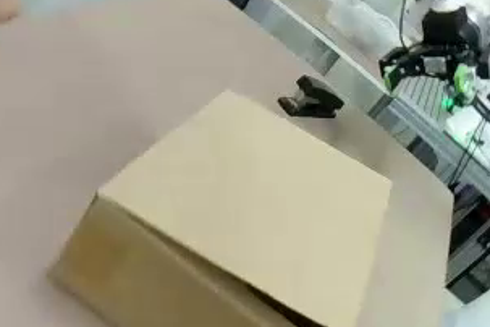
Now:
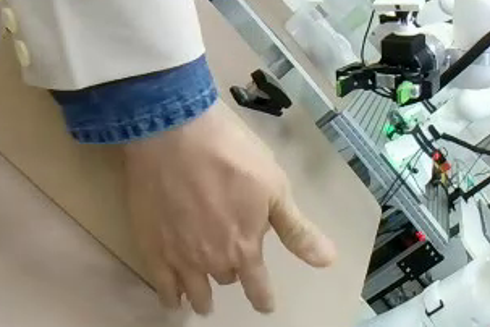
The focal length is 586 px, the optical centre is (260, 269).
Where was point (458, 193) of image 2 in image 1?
out of view
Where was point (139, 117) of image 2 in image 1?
moved
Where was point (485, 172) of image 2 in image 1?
out of view
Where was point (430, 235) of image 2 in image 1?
out of view
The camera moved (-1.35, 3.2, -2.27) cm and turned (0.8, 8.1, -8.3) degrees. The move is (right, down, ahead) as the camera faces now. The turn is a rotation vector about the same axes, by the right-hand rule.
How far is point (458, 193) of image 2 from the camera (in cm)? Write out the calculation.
Same point in image 1: out of view, so can't triangulate
Depth by eye ≈ 232.5 cm
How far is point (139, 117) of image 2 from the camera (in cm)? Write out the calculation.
Same point in image 1: it moved, so can't triangulate
Depth by eye ≈ 35.4 cm
